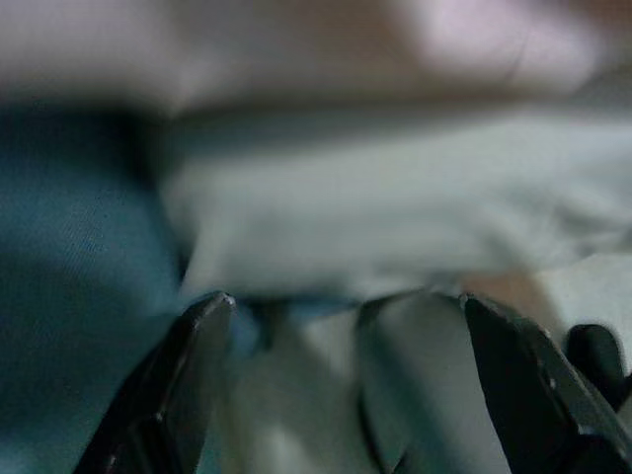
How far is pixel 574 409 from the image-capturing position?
68mm

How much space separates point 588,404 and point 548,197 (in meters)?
0.145

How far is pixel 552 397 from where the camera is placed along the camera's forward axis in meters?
0.072

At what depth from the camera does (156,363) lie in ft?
0.246

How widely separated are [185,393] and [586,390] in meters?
0.074

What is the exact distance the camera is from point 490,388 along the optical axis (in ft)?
0.306

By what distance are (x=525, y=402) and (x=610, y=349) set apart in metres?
0.657

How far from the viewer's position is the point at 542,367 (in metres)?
0.077

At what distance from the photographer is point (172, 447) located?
2.82 inches

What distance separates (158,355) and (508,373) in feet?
0.239

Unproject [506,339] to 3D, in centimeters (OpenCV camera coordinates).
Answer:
(4.3, 2.3, 9.0)

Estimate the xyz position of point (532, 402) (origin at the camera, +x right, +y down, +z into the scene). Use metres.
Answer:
(0.042, 0.032, 0.077)

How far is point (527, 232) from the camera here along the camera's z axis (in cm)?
21.4

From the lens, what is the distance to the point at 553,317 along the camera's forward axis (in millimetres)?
610

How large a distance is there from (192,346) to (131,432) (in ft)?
0.067

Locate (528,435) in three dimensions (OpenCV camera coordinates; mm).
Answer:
(41, 39, 77)

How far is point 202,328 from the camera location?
9.0 centimetres
